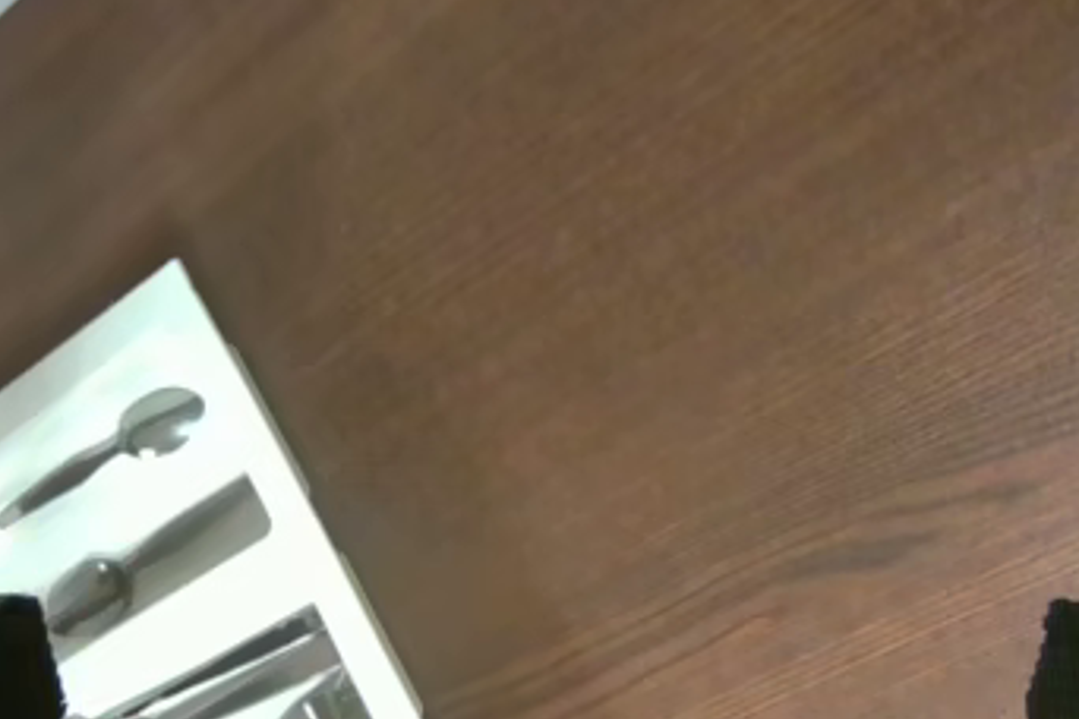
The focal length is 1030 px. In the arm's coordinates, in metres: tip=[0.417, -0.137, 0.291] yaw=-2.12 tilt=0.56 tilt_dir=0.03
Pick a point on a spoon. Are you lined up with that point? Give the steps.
Spoon: pixel (153, 430)
Going straight down, the gripper lands at: (802, 391)
Offset right in the picture: about -0.287 m
Offset up in the picture: about -0.026 m
Picture right, in the arm's axes = (cos(yaw), sin(yaw)) = (cos(-2.12), sin(-2.12)) = (-0.522, -0.853)
Picture up, in the arm's axes = (-sin(yaw), cos(yaw)) = (0.853, -0.522)
Move = offset right * picture right + offset up * picture up = -0.287 * (-0.522, -0.853) + (-0.026) * (0.853, -0.522) = (0.128, 0.258) m
Target = tip + move = (0.417, -0.137) + (0.128, 0.258) = (0.545, 0.121) m
Distance to move = sqrt(0.128^2 + 0.258^2) = 0.288 m
Lined up (within 0.02 m)? 0.288 >= 0.02, so no
